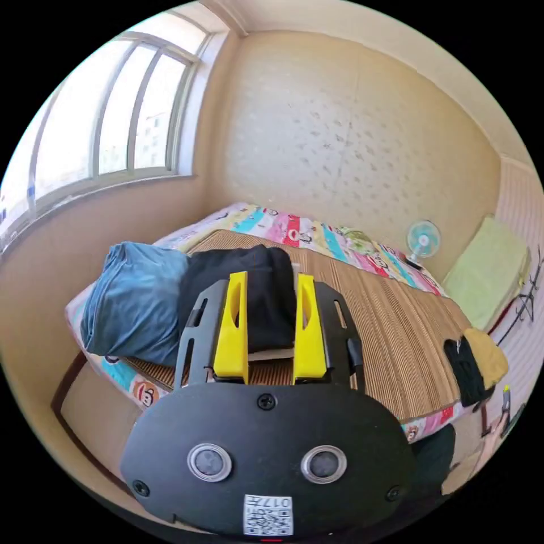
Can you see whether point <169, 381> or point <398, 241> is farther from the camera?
Point <398, 241>.
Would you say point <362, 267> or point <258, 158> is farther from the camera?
Point <258, 158>.
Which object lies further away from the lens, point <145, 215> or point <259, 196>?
Point <259, 196>.
